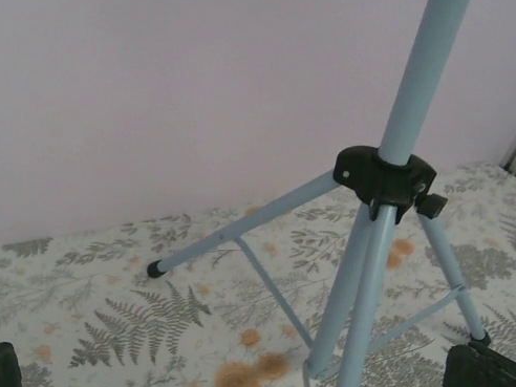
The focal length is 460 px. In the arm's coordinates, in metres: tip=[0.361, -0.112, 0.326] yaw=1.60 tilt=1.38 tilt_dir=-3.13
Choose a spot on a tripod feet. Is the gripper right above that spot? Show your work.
Tripod feet: at (155, 273)
Spot straight below the gripper: below the picture
Error right in the picture: about -0.062 m
Error up in the picture: about 0.325 m
Picture right, in the arm's axes = (cos(yaw), sin(yaw)) = (cos(1.60), sin(1.60)) = (-0.029, 1.000)
Picture up, in the arm's axes = (-sin(yaw), cos(yaw)) = (-1.000, -0.029)
Move = error right * picture right + error up * picture up = -0.062 * (-0.029, 1.000) + 0.325 * (-1.000, -0.029) = (-0.323, -0.071) m
Goal = tip + move = (0.361, -0.112) + (-0.323, -0.071) = (0.038, -0.183) m
Distance to move = sqrt((-0.323)^2 + (-0.071)^2) = 0.331 m
Lined up (within 0.02 m)? 0.331 >= 0.02, so no
